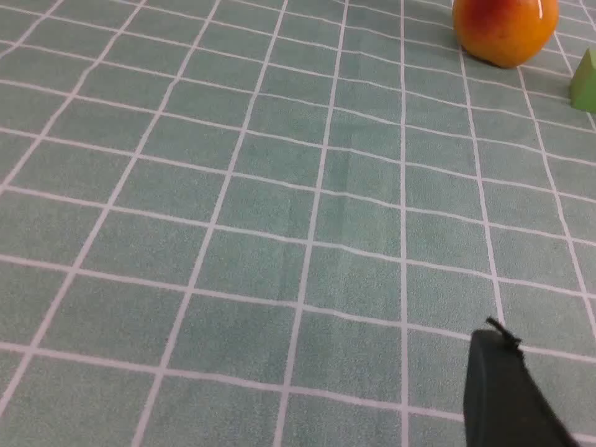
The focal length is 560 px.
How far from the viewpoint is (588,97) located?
401 mm

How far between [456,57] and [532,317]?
246 mm

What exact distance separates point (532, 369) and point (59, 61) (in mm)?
311

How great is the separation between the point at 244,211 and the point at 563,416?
0.565 ft

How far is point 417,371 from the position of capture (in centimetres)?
23.4

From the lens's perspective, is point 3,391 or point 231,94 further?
point 231,94

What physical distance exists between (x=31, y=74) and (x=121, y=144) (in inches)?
3.08

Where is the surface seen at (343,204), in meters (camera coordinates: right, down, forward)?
(0.024, -0.010, 0.298)

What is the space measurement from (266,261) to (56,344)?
0.302 feet

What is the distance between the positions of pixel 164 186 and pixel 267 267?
71 mm

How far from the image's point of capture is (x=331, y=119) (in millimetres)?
351

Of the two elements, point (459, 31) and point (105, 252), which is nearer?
point (105, 252)

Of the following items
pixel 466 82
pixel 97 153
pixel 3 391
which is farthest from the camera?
pixel 466 82

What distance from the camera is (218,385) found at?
0.710 ft

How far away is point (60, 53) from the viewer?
0.352m

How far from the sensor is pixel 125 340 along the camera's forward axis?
0.224 meters

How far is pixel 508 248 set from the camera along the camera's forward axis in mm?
294

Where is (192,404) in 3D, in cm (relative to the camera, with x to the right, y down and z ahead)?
(-3.9, 6.7, 21.0)

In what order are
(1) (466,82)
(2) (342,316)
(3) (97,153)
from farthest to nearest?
1. (1) (466,82)
2. (3) (97,153)
3. (2) (342,316)

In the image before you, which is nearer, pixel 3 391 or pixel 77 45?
pixel 3 391

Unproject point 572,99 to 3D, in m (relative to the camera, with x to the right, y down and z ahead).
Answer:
(0.208, -0.094, 0.413)

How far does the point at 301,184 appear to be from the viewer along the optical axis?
0.304 metres

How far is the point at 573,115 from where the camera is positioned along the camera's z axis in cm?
40.2
